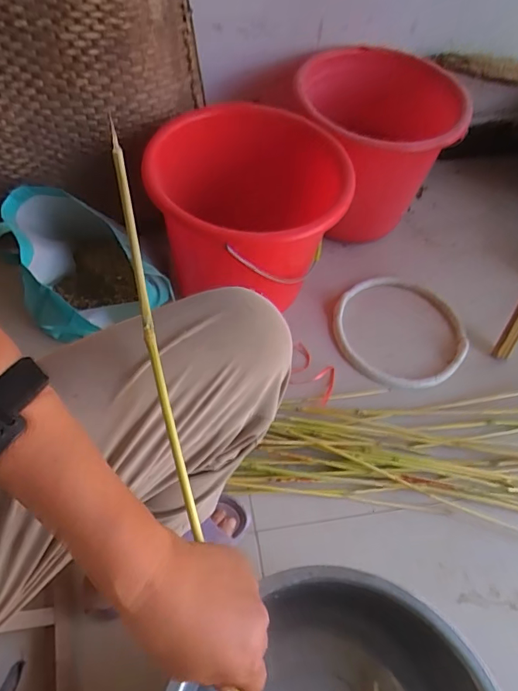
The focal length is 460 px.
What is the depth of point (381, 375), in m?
0.922
